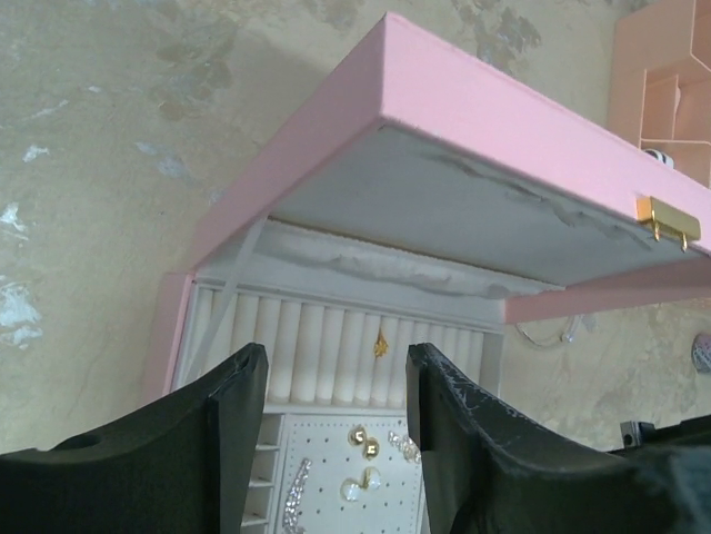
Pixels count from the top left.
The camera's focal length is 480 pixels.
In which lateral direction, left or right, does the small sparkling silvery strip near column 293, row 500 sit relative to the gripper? Left
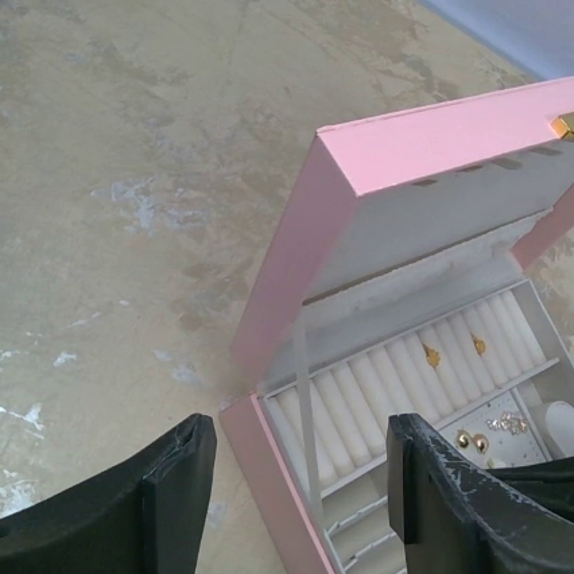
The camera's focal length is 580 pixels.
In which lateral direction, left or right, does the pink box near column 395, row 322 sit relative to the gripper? Right
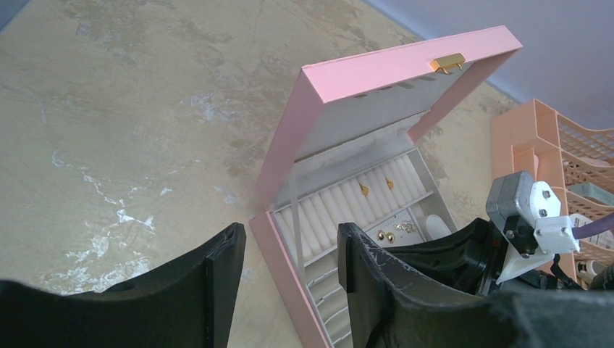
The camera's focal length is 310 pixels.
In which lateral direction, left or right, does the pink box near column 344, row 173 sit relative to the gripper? Right
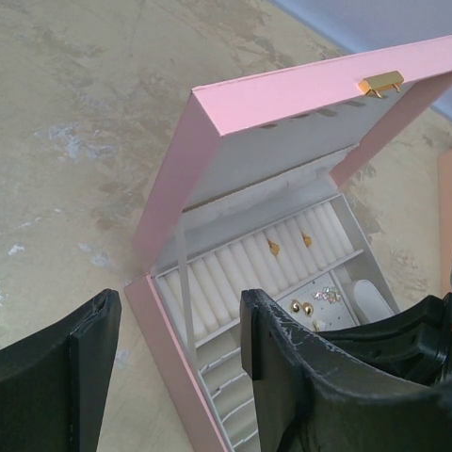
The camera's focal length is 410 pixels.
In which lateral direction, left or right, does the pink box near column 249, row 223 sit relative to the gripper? Right
